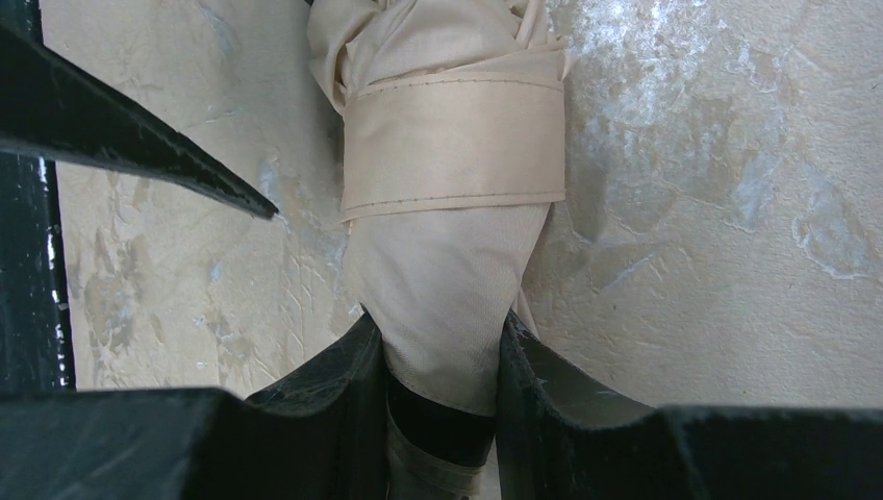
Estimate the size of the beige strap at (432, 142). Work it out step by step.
Actual size ≈ 5.5 cm
Endpoints: (345, 150), (564, 131)
Apparent size = sqrt((564 - 345)^2 + (150 - 131)^2) = 220 px
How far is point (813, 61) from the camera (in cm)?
11.6
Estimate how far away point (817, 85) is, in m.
0.12
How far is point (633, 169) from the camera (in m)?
0.13
